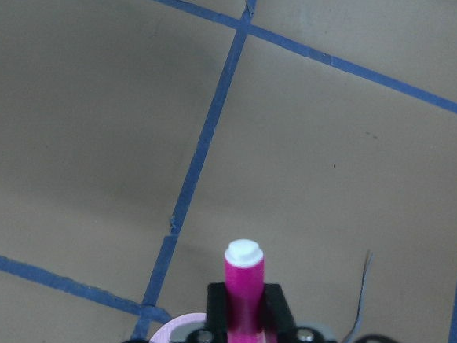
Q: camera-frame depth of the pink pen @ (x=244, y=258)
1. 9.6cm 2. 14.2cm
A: 2
